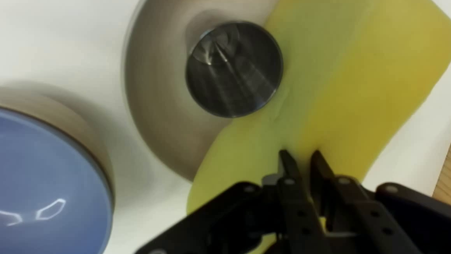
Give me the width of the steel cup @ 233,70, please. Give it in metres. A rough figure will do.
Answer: About 0.05 metres.
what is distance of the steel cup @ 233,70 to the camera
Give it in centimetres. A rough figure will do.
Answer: About 17 centimetres.
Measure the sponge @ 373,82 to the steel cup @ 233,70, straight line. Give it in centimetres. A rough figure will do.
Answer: About 8 centimetres.
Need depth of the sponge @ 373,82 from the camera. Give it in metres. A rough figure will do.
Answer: About 0.15 metres.
